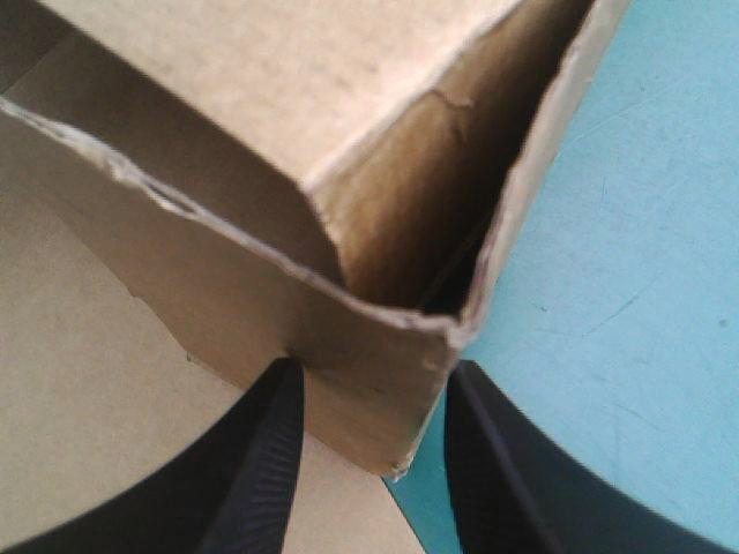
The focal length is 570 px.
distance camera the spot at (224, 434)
8.7 cm
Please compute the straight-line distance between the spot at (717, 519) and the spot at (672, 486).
1.9 cm
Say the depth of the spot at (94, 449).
25.8 cm
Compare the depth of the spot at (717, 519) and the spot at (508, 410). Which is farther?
The spot at (717, 519)
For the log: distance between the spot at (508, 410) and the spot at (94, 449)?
22.6 cm
